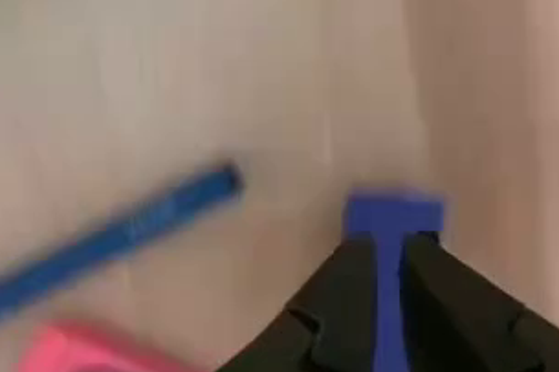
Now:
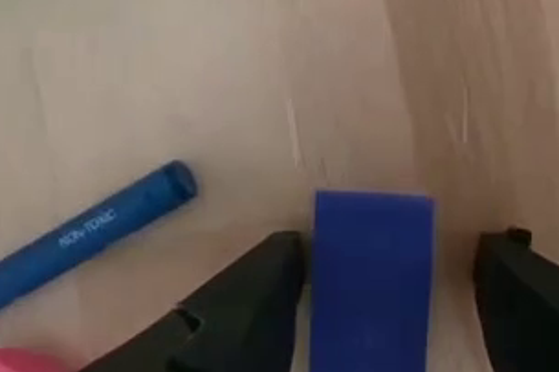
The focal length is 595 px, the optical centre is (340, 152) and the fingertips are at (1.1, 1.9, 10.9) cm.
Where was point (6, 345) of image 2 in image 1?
[61, 316]
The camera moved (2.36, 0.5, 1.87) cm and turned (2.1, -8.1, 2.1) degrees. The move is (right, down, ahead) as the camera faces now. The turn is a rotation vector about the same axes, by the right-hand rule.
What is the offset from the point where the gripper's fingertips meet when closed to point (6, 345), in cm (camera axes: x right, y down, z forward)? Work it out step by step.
Same point in image 1: (61, 316)
Lens distortion: small
Corrected for the turn = (61, 316) rotated by (-2.1, 8.1, -2.1) degrees = (162, 339)
Shift in x = 162 - 6 = 156 px
Pixels from centre = 162 - 340 = -178 px
Depth = (focal length * move right - pixels from centre * move ahead) / shift = (595 * 2.36 - (-178) * 1.87) / 156 = (1404.2 - (-332.86)) / 156 = 1737.06 / 156 = 11.1 cm
Right of the camera = (x - centre x) * depth / focal length = (6 - 340) * 11.1 / 595 = -6.2 cm
Down from the camera = (y - centre y) * depth / focal length = (345 - 152) * 11.1 / 595 = 3.6 cm
From the fingertips = (right, down, depth) - fingertips = (-6.2, 3.6, 11.1) - (1.1, 1.9, 10.9) = (-7.3, 1.7, 0.2) cm
Between the fingers? no
